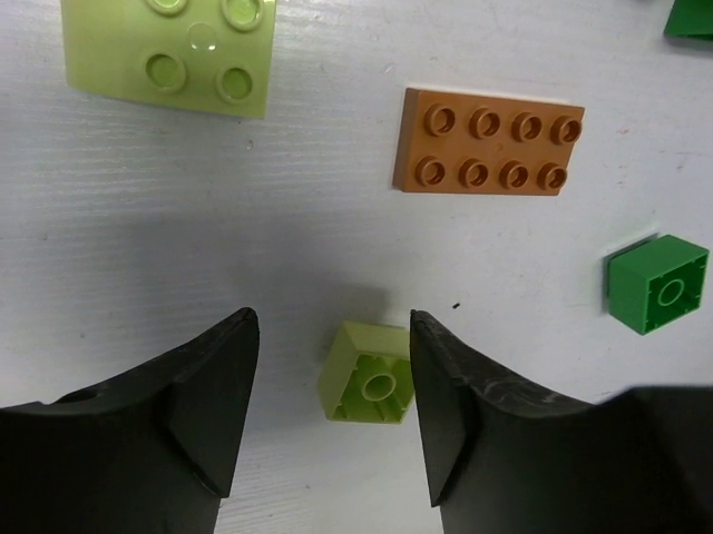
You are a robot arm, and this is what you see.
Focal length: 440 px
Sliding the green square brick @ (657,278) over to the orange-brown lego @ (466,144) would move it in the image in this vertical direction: up.
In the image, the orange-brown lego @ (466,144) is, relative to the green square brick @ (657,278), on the left.
